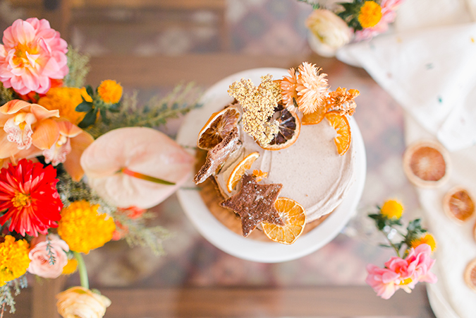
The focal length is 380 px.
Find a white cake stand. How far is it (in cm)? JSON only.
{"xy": [235, 239], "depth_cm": 56.0}
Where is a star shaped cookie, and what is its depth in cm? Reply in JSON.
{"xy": [254, 203], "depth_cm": 42.7}
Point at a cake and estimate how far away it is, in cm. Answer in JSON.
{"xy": [281, 151], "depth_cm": 46.1}
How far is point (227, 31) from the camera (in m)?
0.765
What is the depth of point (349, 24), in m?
0.626
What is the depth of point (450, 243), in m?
0.665
